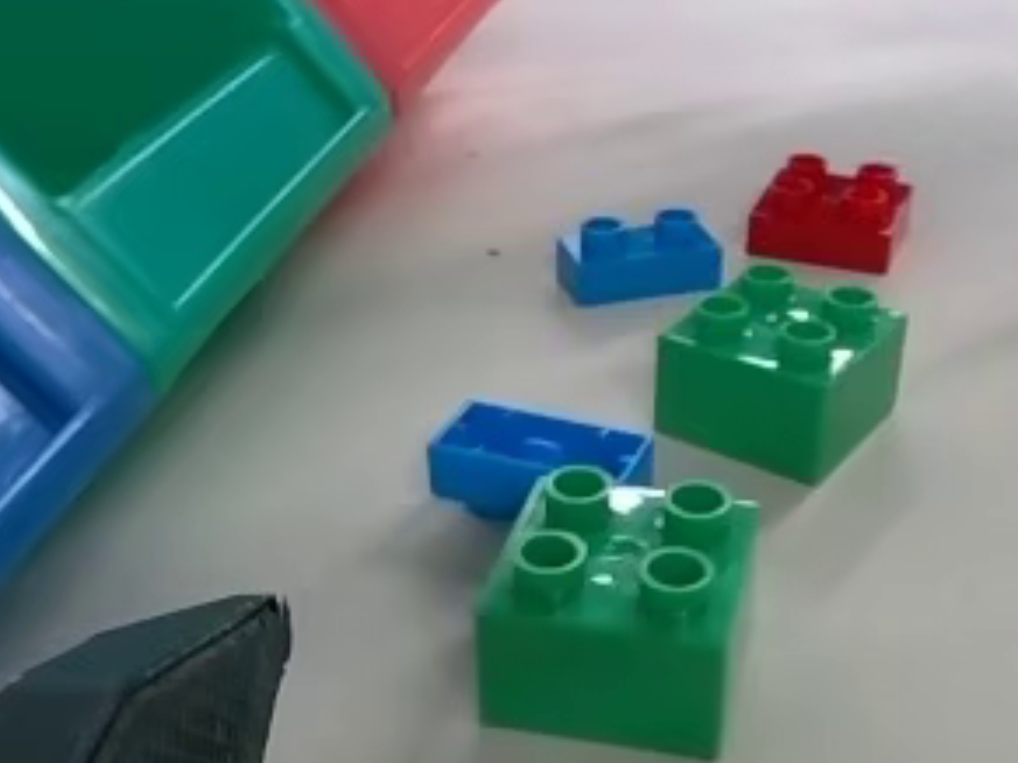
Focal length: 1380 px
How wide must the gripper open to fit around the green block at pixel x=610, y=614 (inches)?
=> roughly 1.3 in
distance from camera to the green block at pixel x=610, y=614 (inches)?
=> roughly 7.0 in
